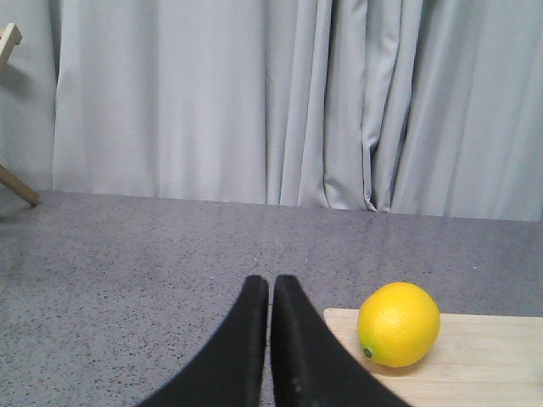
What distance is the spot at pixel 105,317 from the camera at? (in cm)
44.5cm
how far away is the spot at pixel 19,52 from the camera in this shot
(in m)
0.659m
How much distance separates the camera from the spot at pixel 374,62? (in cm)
67.8cm
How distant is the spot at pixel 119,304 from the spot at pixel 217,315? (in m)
0.110m
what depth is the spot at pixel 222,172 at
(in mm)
751mm
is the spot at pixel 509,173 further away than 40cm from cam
yes
